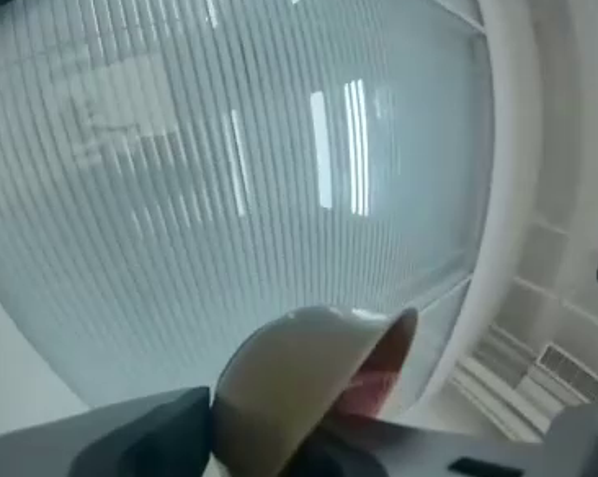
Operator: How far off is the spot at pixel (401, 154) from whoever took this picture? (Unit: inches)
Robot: Its depth is about 23.3 inches.
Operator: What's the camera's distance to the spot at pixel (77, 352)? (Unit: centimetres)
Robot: Estimated at 32.9 centimetres.
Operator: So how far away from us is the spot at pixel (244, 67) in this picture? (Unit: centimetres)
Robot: I'd estimate 36.6 centimetres.
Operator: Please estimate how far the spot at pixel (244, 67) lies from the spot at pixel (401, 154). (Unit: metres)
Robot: Approximately 0.398 metres.
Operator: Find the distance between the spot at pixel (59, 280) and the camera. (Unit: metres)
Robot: About 0.291 metres.
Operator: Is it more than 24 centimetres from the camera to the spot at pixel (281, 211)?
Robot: yep
